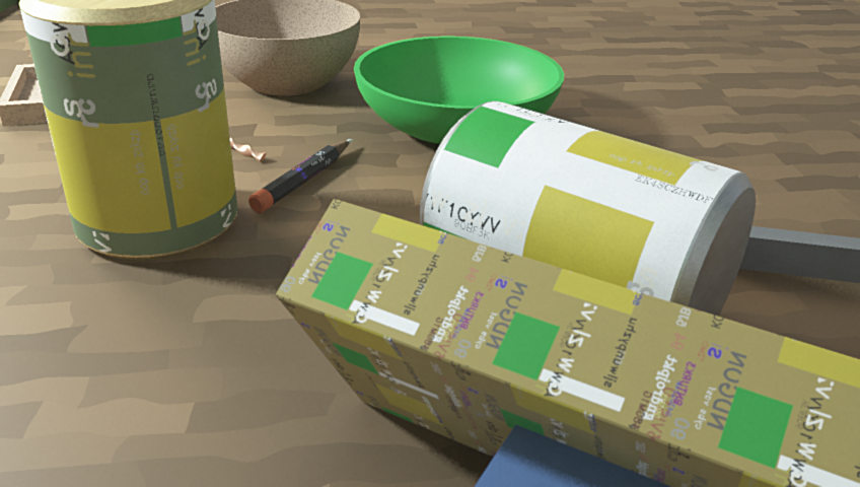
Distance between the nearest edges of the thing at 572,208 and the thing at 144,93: 10 cm
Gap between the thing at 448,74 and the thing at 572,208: 6 cm
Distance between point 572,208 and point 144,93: 17 cm
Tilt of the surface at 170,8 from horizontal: 45 deg
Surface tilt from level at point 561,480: 0 deg
